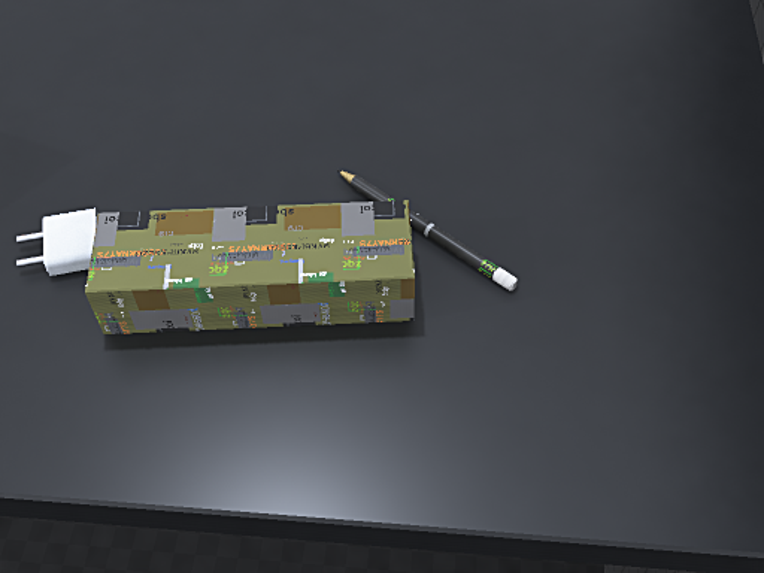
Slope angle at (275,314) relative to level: 90°
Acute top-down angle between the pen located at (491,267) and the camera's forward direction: 48°
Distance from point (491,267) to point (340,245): 3.7 inches
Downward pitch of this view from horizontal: 54°
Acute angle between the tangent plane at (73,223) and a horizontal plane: 0°
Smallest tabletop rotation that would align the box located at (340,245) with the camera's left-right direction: 3°
